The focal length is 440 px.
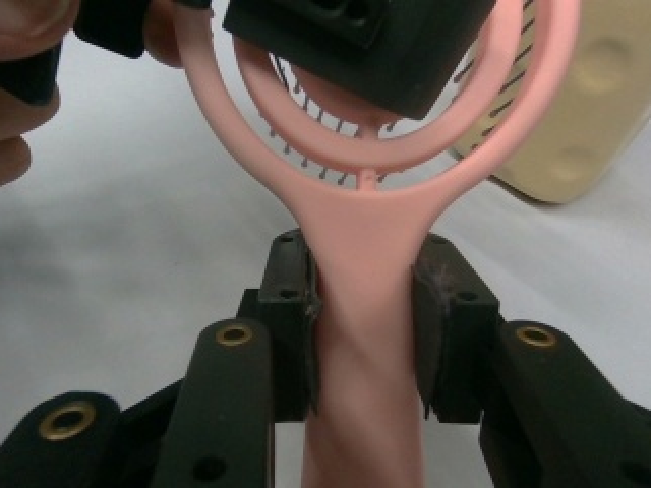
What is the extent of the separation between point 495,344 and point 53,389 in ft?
0.552

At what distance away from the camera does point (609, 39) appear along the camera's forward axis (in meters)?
0.171

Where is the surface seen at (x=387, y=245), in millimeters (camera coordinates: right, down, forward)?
(12, 0, 88)

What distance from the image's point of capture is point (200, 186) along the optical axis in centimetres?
23.9

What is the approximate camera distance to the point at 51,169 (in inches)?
9.50

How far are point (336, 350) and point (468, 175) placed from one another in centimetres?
4.3

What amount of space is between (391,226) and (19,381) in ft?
0.543

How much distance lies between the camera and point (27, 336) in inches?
7.08

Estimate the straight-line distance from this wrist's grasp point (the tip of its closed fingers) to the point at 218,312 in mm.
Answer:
97

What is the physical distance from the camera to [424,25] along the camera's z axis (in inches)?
2.83

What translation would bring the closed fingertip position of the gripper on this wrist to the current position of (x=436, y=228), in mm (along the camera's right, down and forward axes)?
(51, -16, 115)

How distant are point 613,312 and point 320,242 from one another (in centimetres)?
17.7

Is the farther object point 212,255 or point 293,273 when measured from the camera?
point 212,255

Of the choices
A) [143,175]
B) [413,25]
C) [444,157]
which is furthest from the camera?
[444,157]

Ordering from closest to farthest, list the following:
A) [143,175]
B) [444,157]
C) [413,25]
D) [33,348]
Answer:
[413,25] < [33,348] < [143,175] < [444,157]

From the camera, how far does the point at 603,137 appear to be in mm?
196

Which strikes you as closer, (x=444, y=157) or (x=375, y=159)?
(x=375, y=159)

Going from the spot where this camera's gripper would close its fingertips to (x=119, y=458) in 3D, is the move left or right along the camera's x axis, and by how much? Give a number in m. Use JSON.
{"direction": "left", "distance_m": 0.034}

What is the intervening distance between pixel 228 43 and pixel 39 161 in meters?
0.164

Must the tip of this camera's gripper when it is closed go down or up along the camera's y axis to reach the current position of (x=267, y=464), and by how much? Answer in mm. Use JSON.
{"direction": "down", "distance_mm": 16}

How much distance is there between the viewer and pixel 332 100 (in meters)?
0.084

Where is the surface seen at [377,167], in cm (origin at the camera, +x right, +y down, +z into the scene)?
(1.0, -1.5, 8.6)

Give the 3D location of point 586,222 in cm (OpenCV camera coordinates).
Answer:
(13.8, -1.1, 23.5)

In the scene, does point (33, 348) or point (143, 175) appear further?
point (143, 175)

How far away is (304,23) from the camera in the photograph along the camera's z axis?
0.073 meters

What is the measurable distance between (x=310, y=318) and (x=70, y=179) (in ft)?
0.710

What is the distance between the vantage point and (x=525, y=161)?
22.4cm
